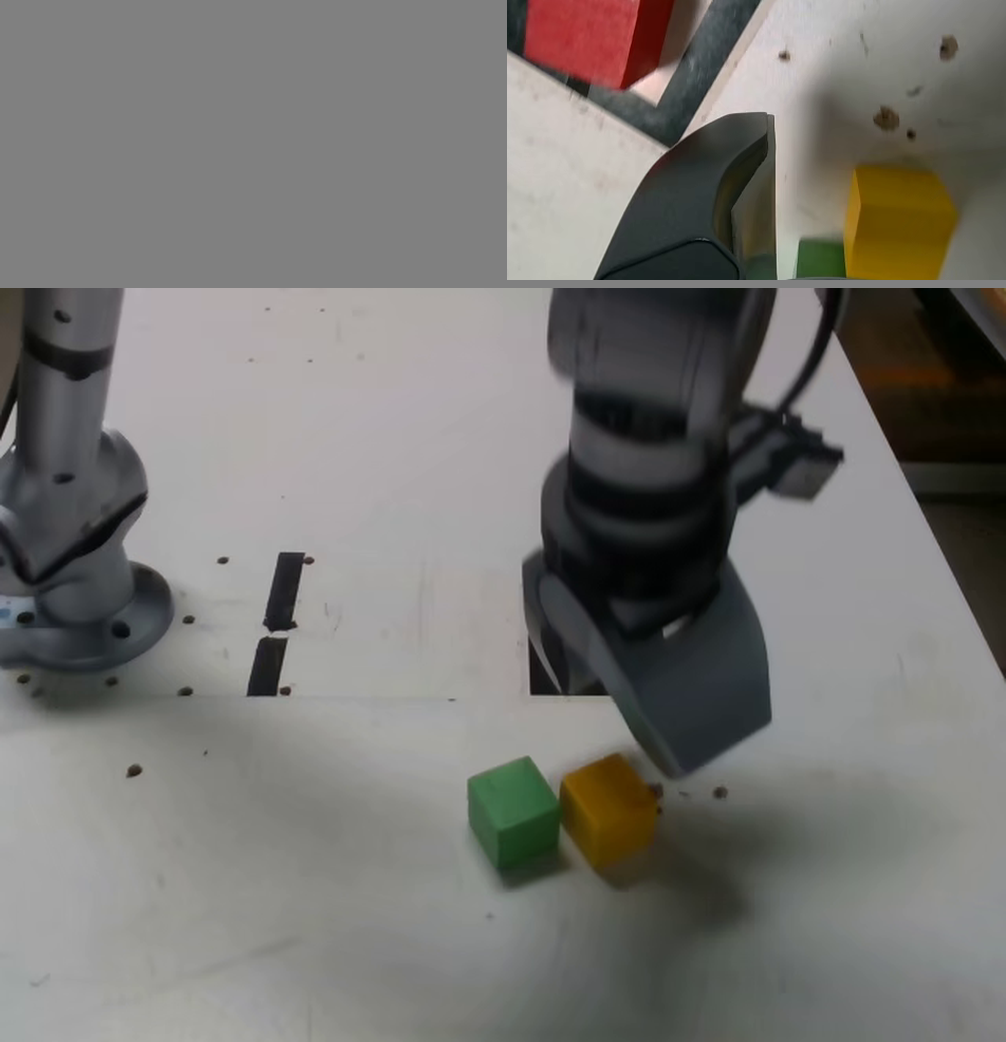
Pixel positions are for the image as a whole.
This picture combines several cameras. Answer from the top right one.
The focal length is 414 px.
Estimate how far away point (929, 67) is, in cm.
18.3
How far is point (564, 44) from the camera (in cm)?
16.0
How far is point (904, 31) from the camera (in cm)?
17.7
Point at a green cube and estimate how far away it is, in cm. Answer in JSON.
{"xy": [822, 256], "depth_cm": 22.5}
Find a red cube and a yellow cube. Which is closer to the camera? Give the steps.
Red cube: at (584, 16), depth: about 15.4 cm
Yellow cube: at (898, 222), depth: about 17.6 cm
Comparison: 15.4 < 17.6
Answer: red cube
